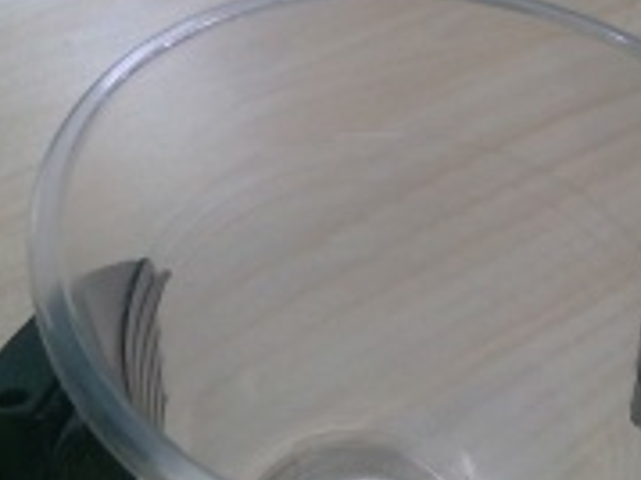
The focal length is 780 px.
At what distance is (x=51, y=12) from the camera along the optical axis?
0.828 ft

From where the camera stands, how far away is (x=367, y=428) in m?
0.150

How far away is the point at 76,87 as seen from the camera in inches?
8.96

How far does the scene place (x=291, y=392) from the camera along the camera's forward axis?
0.146 meters

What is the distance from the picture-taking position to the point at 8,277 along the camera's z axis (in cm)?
17.9

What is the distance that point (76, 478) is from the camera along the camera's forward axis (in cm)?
7.3

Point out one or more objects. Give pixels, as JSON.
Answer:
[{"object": "single cup", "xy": [445, 331]}]

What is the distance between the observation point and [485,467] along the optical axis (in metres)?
0.138
